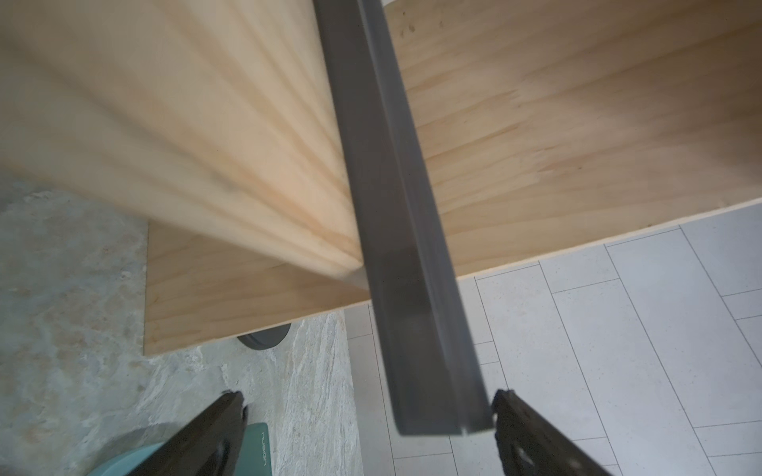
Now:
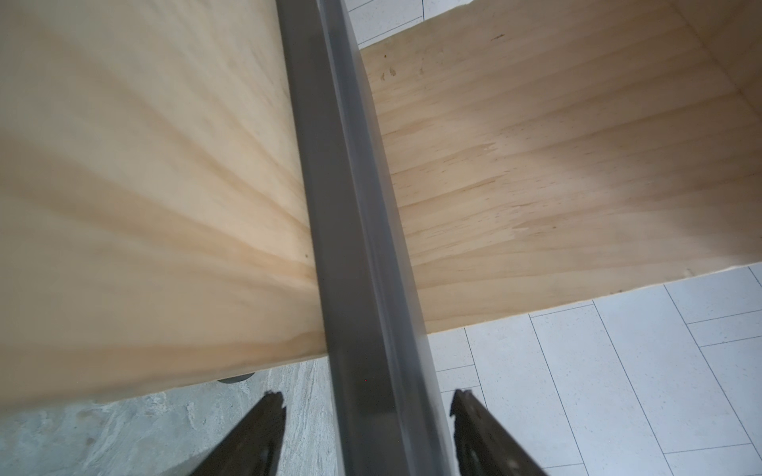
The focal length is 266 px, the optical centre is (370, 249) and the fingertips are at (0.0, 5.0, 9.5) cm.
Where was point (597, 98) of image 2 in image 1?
[626, 34]
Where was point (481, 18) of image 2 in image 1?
out of view
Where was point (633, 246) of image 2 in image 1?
[663, 180]
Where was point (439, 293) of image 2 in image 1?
[462, 239]
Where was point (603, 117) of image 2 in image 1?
[632, 53]
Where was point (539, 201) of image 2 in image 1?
[565, 143]
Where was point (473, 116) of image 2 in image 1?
[495, 65]
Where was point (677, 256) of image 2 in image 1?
[711, 187]
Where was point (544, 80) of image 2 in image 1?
[566, 22]
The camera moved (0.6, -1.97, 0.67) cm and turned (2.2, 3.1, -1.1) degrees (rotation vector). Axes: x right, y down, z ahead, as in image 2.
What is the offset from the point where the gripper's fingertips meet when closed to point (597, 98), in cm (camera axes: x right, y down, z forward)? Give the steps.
Match in image 1: (626, 34)
Lens distortion: small, but non-square pixels can throw off triangulation
Estimated depth ≈ 13.2 cm
Right of the camera ≈ 11.3 cm
Down from the camera ≈ -7.1 cm
Offset = (right, down, depth) - fingertips = (11.3, -7.1, 13.2) - (0.0, 5.0, 9.5) = (11.3, -12.1, 3.7) cm
Between the fingers? no
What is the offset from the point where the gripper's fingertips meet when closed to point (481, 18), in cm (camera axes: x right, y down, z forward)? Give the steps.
Match in image 1: out of view, so can't triangulate
Estimated depth ≈ 16.1 cm
Right of the camera ≈ 6.7 cm
Down from the camera ≈ -13.2 cm
Offset = (right, down, depth) - fingertips = (6.7, -13.2, 16.1) - (0.0, 5.0, 9.5) = (6.7, -18.2, 6.6) cm
Between the fingers? no
